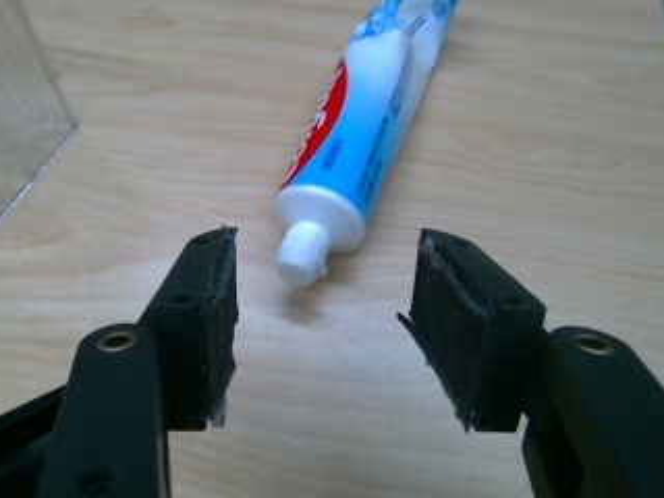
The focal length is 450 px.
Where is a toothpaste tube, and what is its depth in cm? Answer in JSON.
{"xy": [347, 152], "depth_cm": 16.9}
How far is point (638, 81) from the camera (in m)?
0.239
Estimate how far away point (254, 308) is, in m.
0.176
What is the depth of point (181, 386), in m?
0.077
